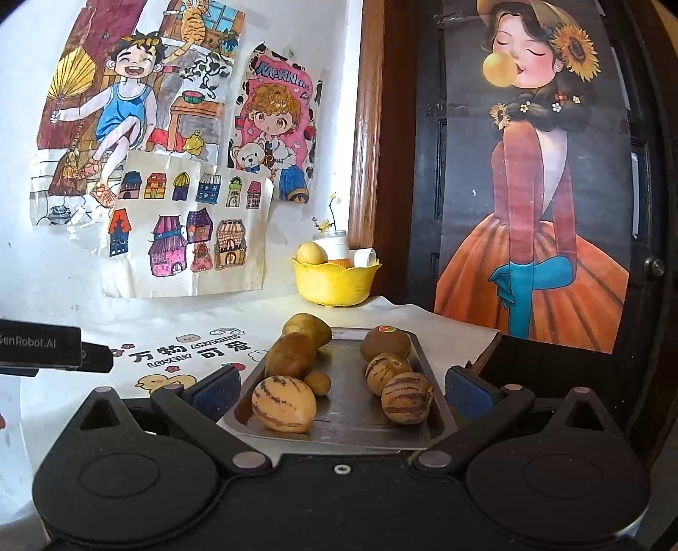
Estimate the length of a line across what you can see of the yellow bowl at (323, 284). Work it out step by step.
Actual span ≈ 16.5 cm
Opposite edges: (296, 282), (371, 284)
Span in pixels = √((371 - 296)² + (284 - 282)²) = 75 px
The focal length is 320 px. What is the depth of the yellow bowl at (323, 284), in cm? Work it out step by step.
Distance from the camera = focal length · actual span / span in pixels = 320 · 16.5 / 75 = 70.4 cm
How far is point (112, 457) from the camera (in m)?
0.046
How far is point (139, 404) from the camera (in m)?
0.074
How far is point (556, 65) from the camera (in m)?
0.603
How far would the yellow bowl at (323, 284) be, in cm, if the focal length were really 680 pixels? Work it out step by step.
Distance from the camera = focal length · actual span / span in pixels = 680 · 16.5 / 75 = 149.6 cm
